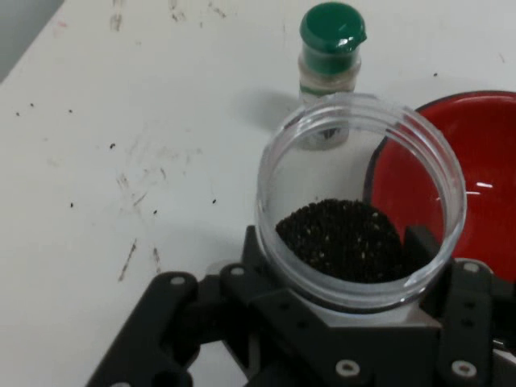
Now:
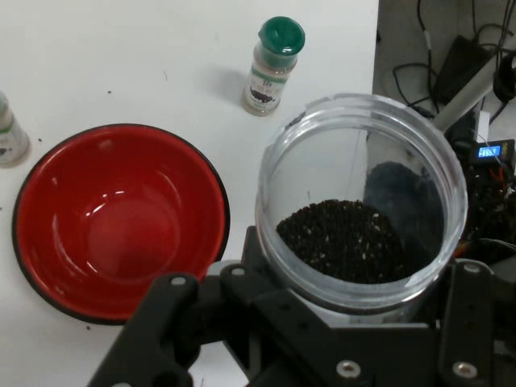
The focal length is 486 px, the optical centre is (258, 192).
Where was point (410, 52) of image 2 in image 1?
out of view
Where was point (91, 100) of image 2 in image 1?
[412, 83]
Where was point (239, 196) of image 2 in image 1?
out of view
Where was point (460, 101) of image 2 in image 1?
out of view
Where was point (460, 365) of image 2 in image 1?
on the gripper
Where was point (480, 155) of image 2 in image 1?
out of view
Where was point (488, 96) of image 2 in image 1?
out of view
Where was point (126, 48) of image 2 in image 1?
[449, 30]
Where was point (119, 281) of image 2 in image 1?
hidden
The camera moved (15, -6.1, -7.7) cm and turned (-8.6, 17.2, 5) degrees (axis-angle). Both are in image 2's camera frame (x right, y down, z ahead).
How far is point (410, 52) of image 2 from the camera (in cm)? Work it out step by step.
Match in image 1: out of view, so can't triangulate
Depth by eye ≈ 122.0 cm
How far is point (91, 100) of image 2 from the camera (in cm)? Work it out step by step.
Match in image 1: (412, 83)
Lens distortion: small
With the camera's turn undone = (412, 83) rotated by (8.6, -17.2, -5) degrees = (252, 3)
Shift in x = 252 − 91 = 161 px
Pixels from centre = 252 − 258 = -6 px
Depth = (focal length × move right − pixels from centre × move ahead) ÷ shift = (486 × 15 − (-6) × (-7.7)) ÷ 161 = (7290 − 46.2) ÷ 161 = 7243.8 ÷ 161 = 45.0 cm
